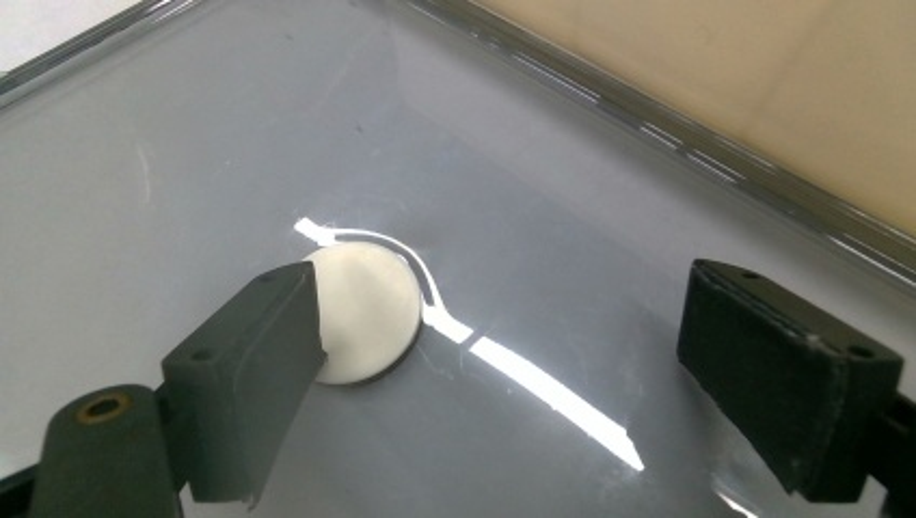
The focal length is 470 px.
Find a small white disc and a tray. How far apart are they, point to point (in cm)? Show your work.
Small white disc: at (372, 309), depth ≈ 11.0 cm
Tray: at (217, 160), depth ≈ 14.0 cm
Offset in the image plane ≈ 6.7 cm
Depth offset = 14.0 - 11.0 = 3.0 cm
Straight-line distance = sqrt(offset in the image plane^2 + depth offset^2) = sqrt(6.7^2 + 3.0^2) = 7.3 cm
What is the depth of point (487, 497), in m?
0.094
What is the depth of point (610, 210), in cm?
12.5
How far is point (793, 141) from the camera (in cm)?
12.0
